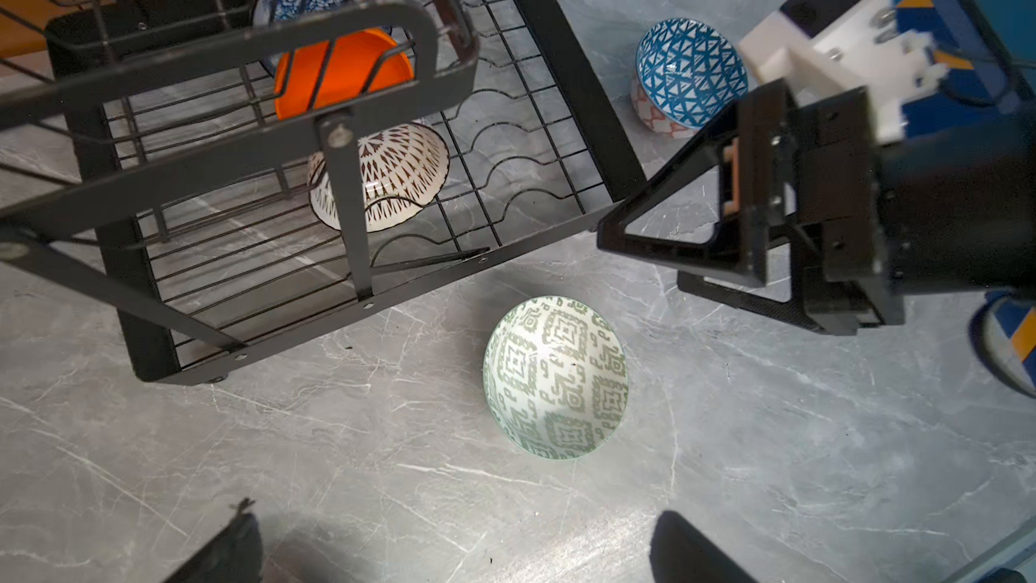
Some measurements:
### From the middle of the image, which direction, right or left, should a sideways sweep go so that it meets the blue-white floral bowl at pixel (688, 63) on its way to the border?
Right

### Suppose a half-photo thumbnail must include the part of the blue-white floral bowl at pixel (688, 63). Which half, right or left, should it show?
Right

